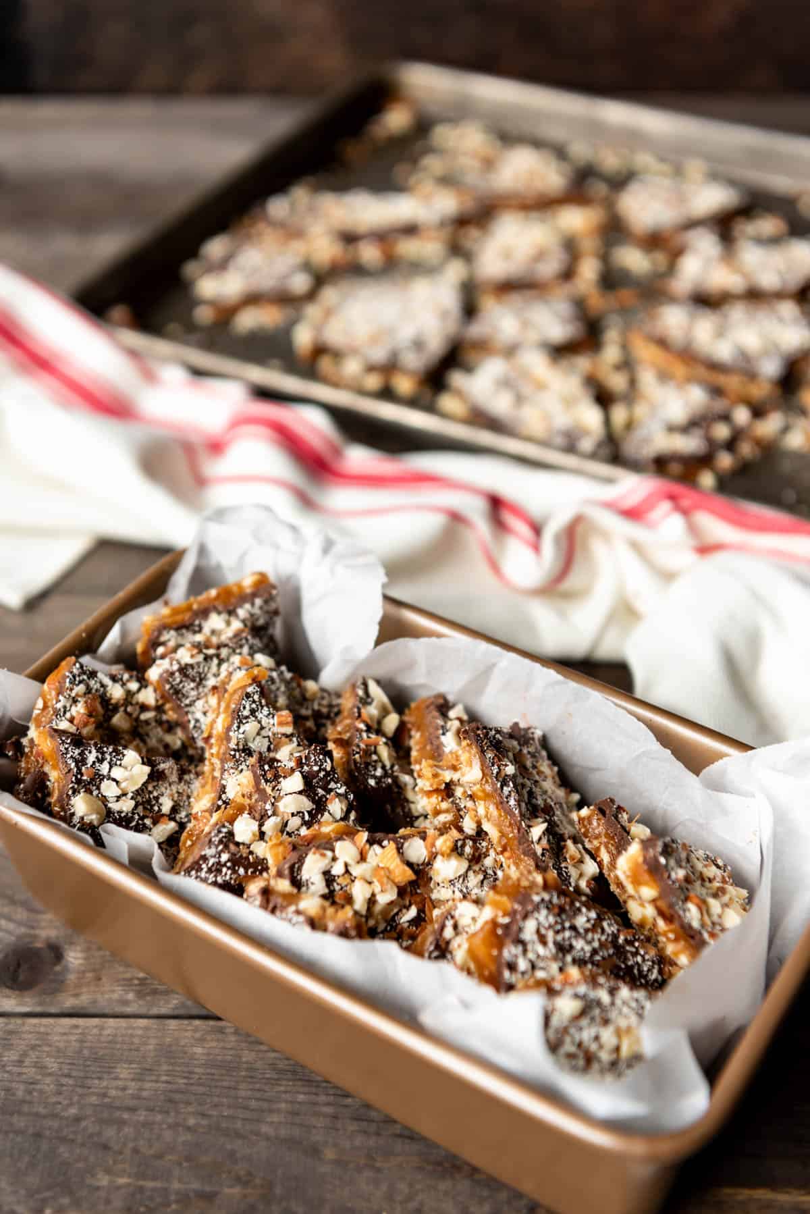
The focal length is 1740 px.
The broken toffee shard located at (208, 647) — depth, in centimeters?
around 51.0 centimeters
